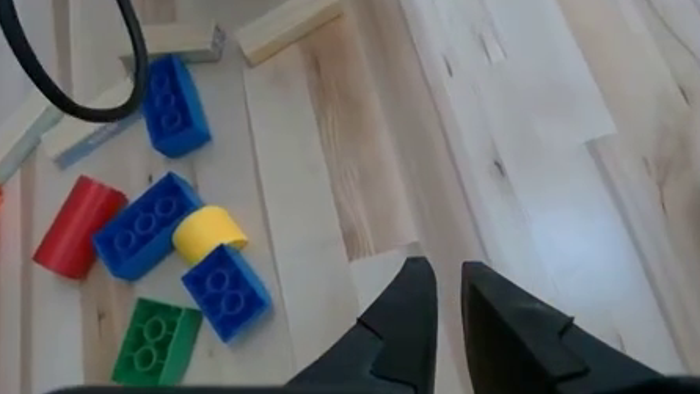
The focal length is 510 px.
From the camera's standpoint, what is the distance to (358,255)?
30.4 cm

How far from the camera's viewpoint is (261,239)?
32.4 centimetres

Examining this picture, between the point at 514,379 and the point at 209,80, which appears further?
the point at 209,80

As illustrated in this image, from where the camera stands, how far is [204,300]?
0.297 meters

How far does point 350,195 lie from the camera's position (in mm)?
317

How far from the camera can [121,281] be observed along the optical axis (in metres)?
0.339

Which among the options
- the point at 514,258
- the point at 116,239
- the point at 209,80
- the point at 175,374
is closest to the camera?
the point at 514,258

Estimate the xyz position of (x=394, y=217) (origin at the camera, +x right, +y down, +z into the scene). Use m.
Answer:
(0.027, 0.012, 0.305)

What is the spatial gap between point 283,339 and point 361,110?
150mm

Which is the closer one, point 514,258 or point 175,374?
point 514,258

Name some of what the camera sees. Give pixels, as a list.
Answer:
- black cable (10, 18)

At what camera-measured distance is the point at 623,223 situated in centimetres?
26.9

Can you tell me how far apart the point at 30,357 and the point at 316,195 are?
20.7 centimetres

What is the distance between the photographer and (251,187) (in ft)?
1.104

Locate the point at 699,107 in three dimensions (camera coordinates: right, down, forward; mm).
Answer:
(203, -52, 276)

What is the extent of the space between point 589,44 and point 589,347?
293 millimetres

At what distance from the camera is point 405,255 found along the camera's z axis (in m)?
0.296

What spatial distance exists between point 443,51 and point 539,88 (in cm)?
6.8
